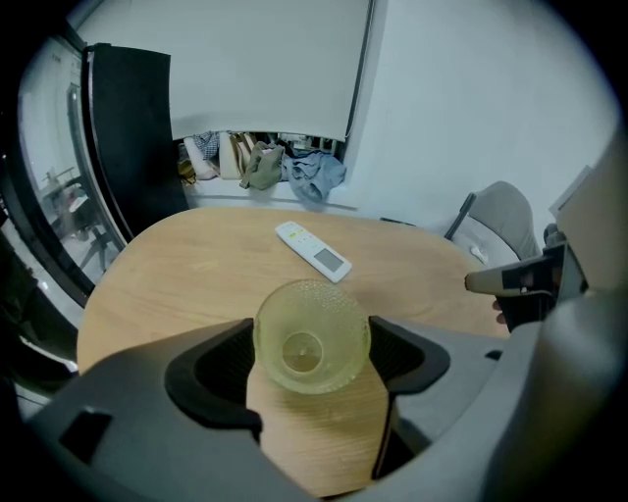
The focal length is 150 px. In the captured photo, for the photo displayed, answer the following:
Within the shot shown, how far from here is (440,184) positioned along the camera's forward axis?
0.70 metres

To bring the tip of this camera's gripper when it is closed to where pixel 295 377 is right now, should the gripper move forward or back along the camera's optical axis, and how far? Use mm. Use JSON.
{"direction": "back", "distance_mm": 28}

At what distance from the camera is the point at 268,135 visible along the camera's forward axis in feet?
2.55

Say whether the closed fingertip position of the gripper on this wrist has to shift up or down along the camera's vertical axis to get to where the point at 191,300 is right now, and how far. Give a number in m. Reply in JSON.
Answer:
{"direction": "down", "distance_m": 0.021}

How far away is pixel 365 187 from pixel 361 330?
0.80m

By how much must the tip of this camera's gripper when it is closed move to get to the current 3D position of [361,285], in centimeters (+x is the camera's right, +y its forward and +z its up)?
(7.3, 12.4, -1.0)

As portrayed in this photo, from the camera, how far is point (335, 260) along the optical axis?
0.814ft

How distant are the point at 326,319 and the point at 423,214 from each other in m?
1.08

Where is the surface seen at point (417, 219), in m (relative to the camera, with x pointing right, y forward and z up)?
(0.711, 0.872, 0.197)

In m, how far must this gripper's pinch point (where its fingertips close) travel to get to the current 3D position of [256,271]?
0.15

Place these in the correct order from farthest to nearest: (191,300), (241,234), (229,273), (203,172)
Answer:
(203,172) > (241,234) > (229,273) > (191,300)

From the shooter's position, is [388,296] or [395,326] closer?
[395,326]

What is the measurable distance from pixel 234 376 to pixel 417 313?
0.26 m

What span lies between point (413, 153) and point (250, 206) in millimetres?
941

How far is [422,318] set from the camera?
197mm

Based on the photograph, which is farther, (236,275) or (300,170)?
(300,170)

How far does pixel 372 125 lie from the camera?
20.99 inches

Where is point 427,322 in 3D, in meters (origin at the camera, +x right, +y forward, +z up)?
(0.188, 0.192, -0.122)

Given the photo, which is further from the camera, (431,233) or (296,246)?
(431,233)

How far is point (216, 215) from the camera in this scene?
12.53 inches

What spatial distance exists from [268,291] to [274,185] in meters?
0.65

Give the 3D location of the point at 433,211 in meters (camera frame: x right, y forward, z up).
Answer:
(0.818, 0.826, 0.251)

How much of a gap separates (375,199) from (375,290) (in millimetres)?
714

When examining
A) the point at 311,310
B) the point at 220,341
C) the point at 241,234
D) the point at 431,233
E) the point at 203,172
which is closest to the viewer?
the point at 220,341

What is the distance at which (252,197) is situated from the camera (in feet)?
2.46

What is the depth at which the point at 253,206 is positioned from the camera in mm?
799

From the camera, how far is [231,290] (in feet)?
0.63
